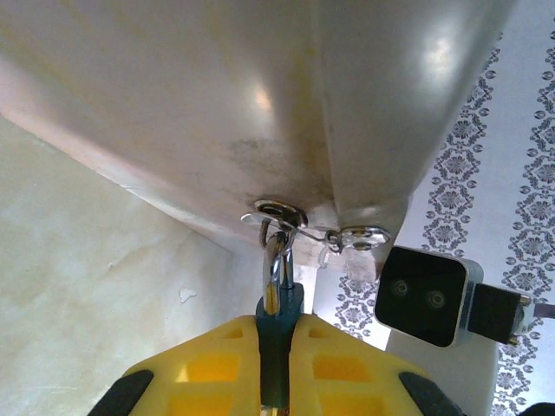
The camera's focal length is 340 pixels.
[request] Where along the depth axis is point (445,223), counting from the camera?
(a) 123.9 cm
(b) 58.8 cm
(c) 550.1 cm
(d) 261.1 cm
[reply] b
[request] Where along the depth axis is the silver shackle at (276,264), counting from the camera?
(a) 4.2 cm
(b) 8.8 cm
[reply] b
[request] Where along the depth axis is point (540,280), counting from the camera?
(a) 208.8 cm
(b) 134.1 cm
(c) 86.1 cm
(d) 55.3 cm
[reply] d
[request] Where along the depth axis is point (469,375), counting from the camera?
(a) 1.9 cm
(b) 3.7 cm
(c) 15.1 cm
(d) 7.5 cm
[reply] c
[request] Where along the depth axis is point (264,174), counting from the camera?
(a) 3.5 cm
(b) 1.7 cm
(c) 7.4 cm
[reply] c
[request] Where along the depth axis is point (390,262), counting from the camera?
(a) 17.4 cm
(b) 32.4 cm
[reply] a
